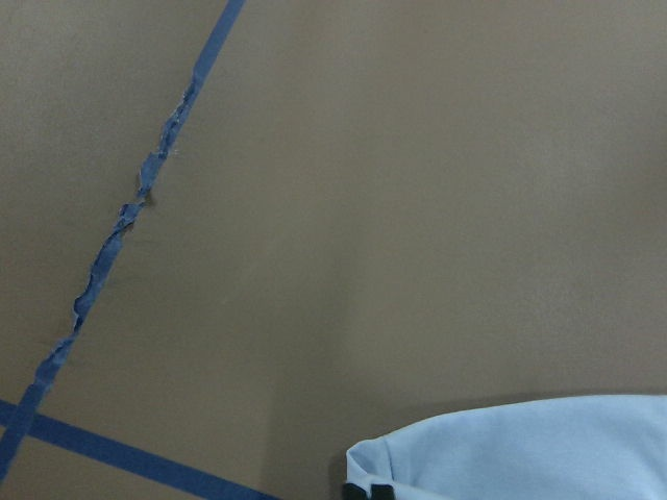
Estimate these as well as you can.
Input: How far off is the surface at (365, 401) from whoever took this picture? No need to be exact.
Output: 23 cm or so.
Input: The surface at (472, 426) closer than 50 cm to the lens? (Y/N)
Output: Y
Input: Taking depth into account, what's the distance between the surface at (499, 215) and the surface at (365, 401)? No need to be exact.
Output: 13 cm or so.
